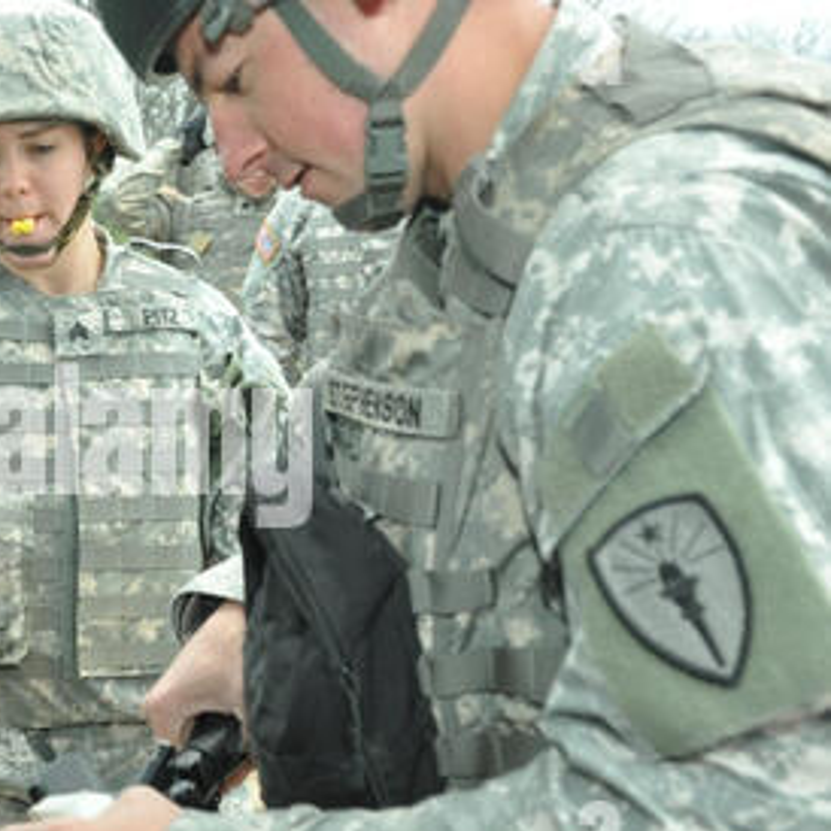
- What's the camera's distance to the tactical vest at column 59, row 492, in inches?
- 129.9 inches
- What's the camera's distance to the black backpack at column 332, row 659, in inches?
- 91.9 inches
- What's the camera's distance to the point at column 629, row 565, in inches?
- 79.2 inches
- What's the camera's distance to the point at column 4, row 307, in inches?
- 130.8 inches
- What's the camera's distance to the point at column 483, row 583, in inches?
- 88.4 inches
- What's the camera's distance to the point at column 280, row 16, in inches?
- 89.2 inches
